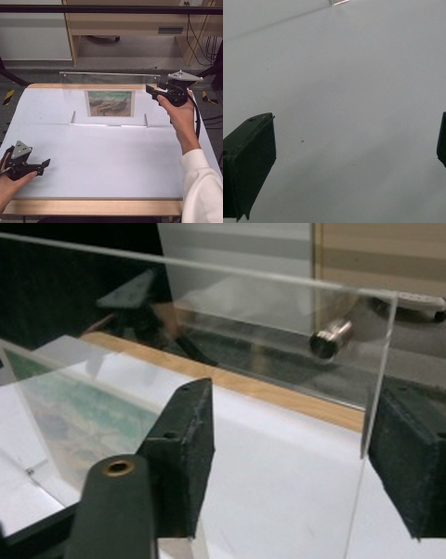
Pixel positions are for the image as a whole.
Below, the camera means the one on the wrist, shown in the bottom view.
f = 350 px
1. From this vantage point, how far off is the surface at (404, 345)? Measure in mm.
It's about 1510 mm away.
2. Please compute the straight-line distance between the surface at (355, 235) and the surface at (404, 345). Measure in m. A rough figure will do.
Just about 0.60 m.
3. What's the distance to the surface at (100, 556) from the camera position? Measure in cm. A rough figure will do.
Around 5 cm.
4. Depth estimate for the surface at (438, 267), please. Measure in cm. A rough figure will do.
Looks like 109 cm.
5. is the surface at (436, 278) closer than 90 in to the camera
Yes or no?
yes
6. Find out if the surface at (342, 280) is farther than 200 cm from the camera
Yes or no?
no
